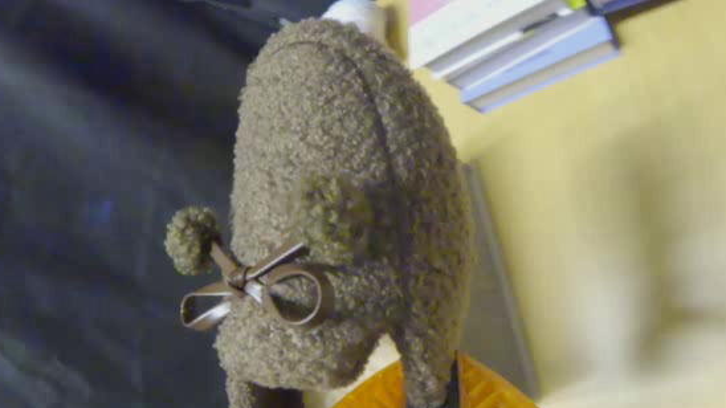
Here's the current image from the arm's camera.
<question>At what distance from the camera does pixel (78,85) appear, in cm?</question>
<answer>62.2</answer>
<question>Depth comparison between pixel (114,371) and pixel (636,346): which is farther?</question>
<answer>pixel (114,371)</answer>
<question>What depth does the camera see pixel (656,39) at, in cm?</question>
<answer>29.4</answer>
